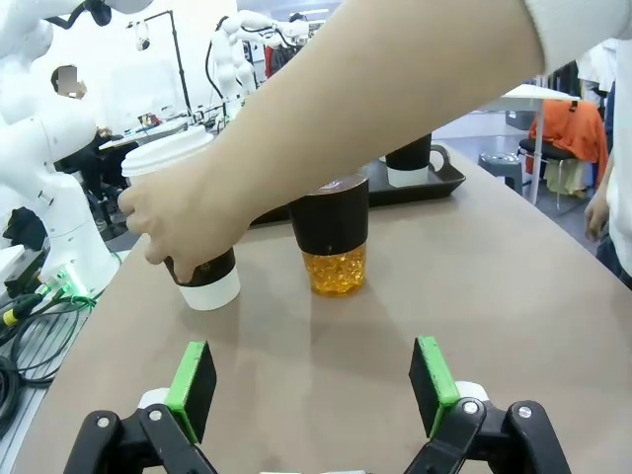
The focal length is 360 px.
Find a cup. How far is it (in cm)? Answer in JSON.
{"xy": [330, 217], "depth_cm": 28.7}
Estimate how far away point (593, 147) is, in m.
1.971
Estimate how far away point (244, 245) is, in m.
0.456
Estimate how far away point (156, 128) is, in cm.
202.5
